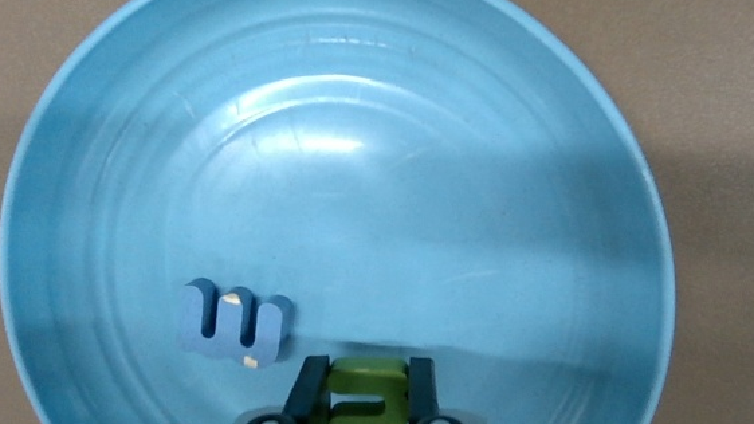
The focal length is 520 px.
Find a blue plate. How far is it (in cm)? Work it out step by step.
Pixel: (342, 153)
Opposite edges: (3, 204), (663, 213)
Span in the image = sqrt((663 - 3)**2 + (213 - 204)**2) = 660 px
Real span ~ 18.8 cm
Depth = focal length * real span / span in the image = 520 * 18.8 / 660 = 14.8 cm
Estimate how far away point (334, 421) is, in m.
0.150
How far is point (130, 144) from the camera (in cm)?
16.6
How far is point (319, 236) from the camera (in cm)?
16.8
